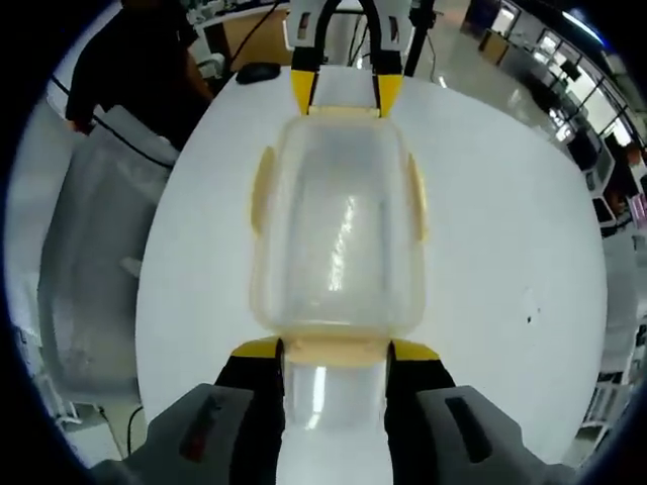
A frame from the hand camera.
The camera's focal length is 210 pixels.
How far into the scene is the spot at column 324, row 167, counting from the camera (inches)? Leave out the unit.
=> 7.8
Determine whether the spot at column 365, row 189 is positioned at a distance of less than 20 in from the camera.
=> yes
need distance the spot at column 224, row 209 to the spot at column 293, row 208
Answer in inches. Leave out the unit.
=> 4.4
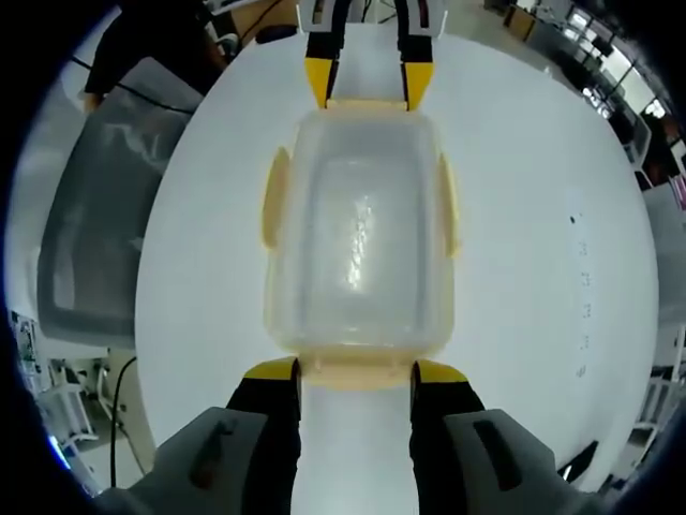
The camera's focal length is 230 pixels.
How far into the scene is the spot at column 287, row 364, counting from the camera (inches)? Leave out the unit.
=> 3.9
Determine whether the spot at column 253, row 104 is positioned at a distance of less than 16 in from the camera.
=> yes
need distance the spot at column 256, row 275 to the spot at column 503, row 293
Answer in inches. Leave out the unit.
=> 9.1
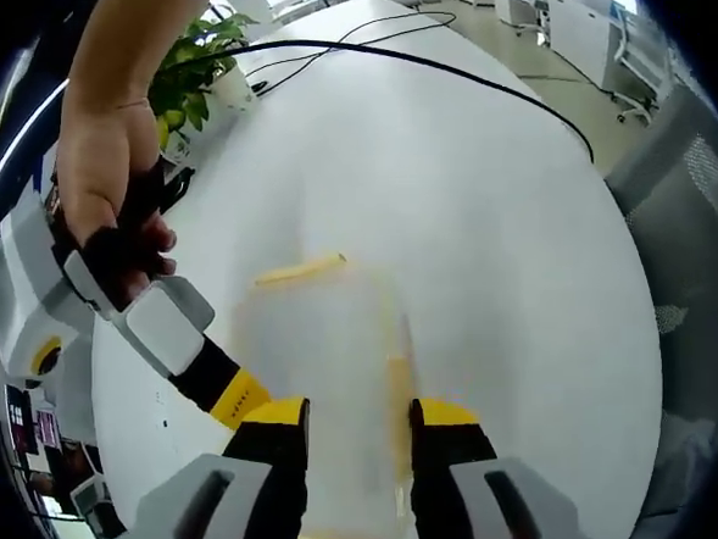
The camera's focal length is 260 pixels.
How far into the scene is the spot at column 334, row 104, counting from the camera (inches)? Leave out the unit.
=> 13.0
Determine whether the spot at column 445, row 415 is positioned at a distance of less than 6.9 in from the camera.
=> yes
need distance the spot at column 387, row 388 to the spot at column 567, row 283
Answer in inches. Leave out the unit.
=> 6.4
